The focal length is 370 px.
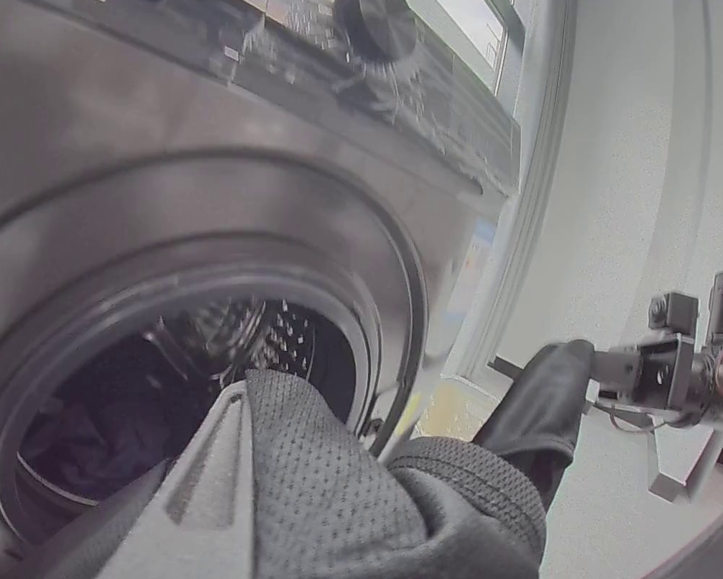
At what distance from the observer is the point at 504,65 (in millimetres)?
1856

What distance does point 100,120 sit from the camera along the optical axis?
0.400 feet

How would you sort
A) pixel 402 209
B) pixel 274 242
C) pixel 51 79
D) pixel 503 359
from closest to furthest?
pixel 51 79 < pixel 274 242 < pixel 402 209 < pixel 503 359

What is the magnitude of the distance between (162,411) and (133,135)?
405 mm

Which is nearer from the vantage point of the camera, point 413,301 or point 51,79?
point 51,79

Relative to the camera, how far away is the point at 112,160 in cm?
13.4

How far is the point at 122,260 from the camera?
16.4cm

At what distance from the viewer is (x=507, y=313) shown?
2313mm

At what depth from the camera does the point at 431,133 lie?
0.277 meters

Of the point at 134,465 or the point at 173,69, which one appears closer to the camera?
the point at 173,69

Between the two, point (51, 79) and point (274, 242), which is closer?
point (51, 79)

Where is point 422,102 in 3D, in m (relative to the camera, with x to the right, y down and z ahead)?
(0.050, -0.133, 0.257)

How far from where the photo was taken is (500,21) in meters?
1.712

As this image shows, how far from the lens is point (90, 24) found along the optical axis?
0.099 meters

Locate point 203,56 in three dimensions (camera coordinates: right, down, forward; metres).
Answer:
(-0.070, -0.108, 0.140)

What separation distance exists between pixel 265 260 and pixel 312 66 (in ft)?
0.396

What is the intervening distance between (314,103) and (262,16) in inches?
2.36

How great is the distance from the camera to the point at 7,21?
75 mm

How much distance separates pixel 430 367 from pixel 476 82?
30.7cm

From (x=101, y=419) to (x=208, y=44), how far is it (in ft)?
1.454

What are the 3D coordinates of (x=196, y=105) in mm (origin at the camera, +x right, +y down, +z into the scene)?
(-76, -86, 150)

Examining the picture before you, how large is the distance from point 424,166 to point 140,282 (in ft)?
0.740

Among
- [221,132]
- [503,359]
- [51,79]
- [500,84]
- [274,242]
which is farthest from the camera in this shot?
[503,359]
